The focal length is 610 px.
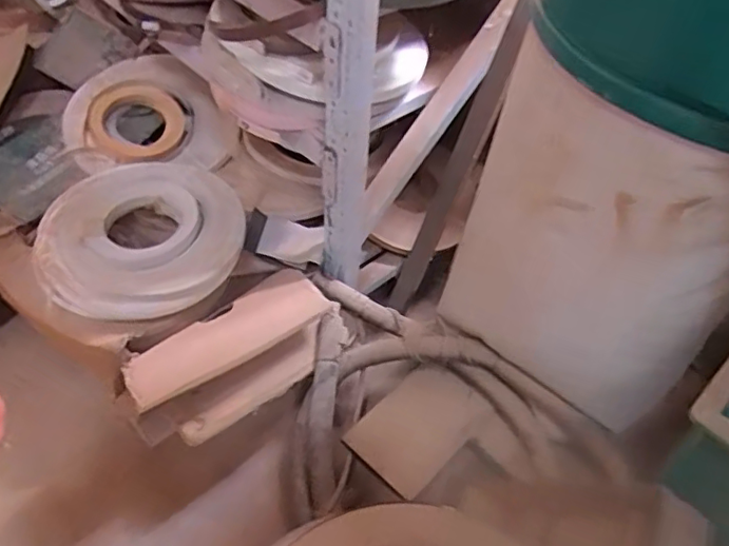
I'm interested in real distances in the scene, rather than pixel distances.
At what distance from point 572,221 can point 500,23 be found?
18.52 inches

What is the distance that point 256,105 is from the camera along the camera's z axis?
1034mm

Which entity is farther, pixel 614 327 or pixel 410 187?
pixel 410 187

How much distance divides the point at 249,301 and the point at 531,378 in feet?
1.73

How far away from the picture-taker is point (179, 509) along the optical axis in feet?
3.83

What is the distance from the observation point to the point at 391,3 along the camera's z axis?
94.8 cm

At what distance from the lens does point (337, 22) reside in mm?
864

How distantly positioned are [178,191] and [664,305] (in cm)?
83.6

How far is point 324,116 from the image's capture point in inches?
40.65

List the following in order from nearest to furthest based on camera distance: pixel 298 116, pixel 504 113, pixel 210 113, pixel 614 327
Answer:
pixel 504 113, pixel 614 327, pixel 298 116, pixel 210 113

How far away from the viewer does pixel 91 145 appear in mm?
1256

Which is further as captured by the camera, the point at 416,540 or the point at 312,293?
the point at 312,293

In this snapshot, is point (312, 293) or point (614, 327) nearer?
point (614, 327)

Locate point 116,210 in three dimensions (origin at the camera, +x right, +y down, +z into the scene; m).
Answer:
(-0.442, -0.112, 1.100)

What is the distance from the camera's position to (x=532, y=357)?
101.8 centimetres

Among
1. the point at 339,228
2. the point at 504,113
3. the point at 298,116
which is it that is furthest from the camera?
the point at 339,228

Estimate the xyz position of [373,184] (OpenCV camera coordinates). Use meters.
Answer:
(0.018, -0.162, 1.117)

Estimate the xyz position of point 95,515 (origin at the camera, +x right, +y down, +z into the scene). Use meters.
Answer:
(-0.506, 0.458, 1.161)

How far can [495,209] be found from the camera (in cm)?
88.2

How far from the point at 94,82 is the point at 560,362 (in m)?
1.11

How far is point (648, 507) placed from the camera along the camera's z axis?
2.821ft

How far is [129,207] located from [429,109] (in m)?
0.58

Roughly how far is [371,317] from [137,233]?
47.2 cm
